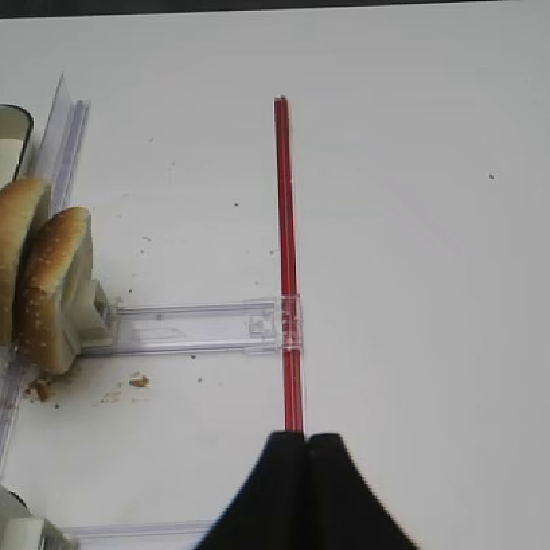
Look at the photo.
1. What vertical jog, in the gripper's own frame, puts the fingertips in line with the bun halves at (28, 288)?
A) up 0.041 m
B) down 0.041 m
B)
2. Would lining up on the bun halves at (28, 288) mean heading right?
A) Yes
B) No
B)
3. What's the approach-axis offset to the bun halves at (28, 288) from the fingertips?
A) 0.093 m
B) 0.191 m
B)
